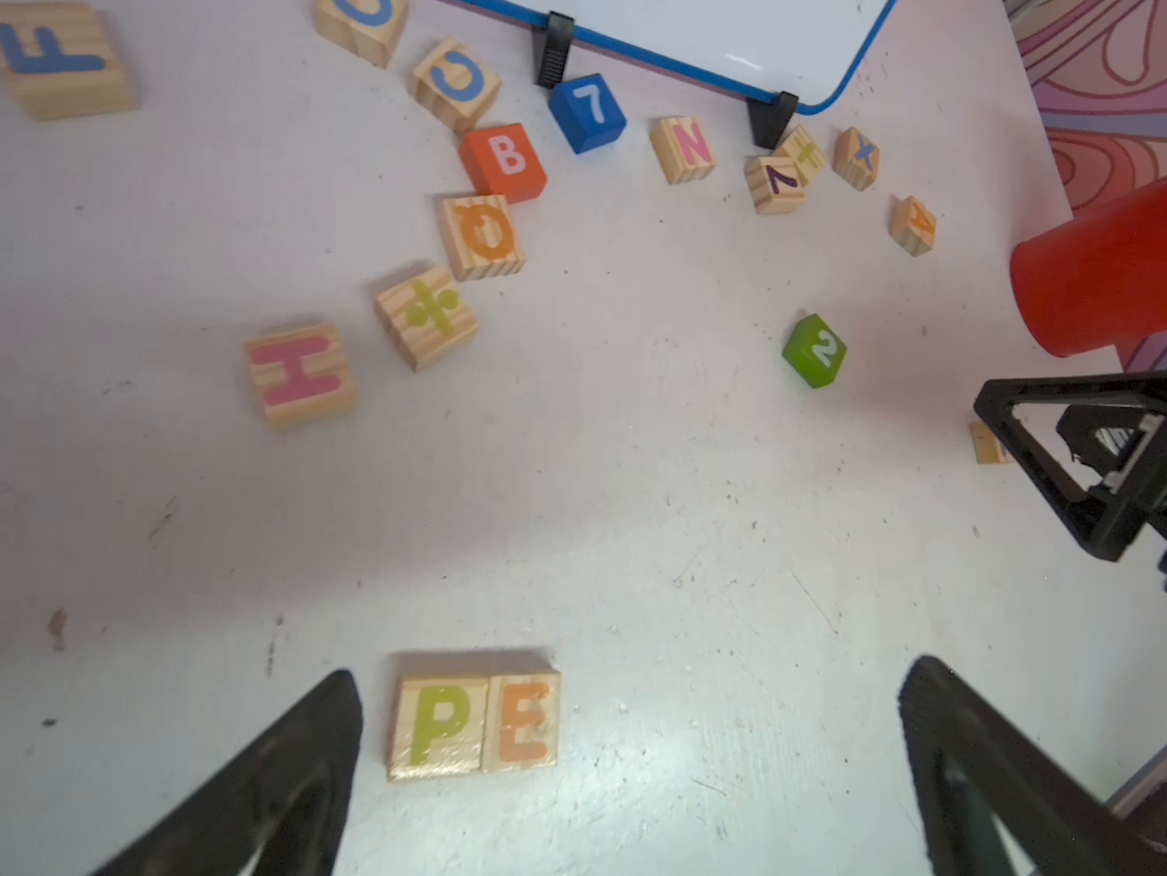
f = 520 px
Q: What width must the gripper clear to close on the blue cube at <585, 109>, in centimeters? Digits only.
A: 3.1
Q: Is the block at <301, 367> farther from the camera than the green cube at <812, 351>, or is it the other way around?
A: green cube
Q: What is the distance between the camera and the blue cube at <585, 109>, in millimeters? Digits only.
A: 263
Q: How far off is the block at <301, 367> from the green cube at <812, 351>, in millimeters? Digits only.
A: 255
